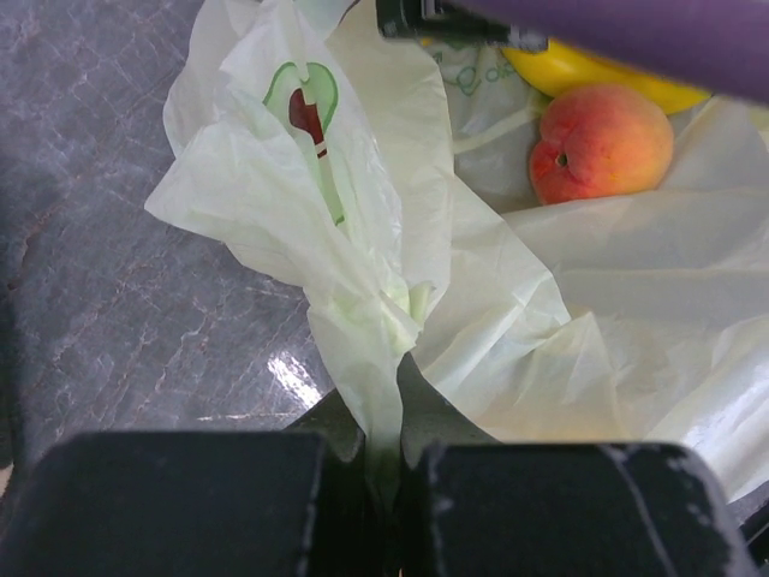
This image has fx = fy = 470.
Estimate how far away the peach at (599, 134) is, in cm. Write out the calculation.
Actual size ≈ 6.4 cm
Endpoints: (593, 86), (607, 195)
Size in pixels = √((607 − 593)² + (195 − 86)²) = 110 px
Distance from the camera = focal length × actual size ÷ size in pixels = 470 × 6.4 ÷ 110 = 27.3 cm
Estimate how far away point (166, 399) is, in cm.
30.6
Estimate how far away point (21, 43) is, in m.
0.282
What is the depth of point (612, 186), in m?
0.272
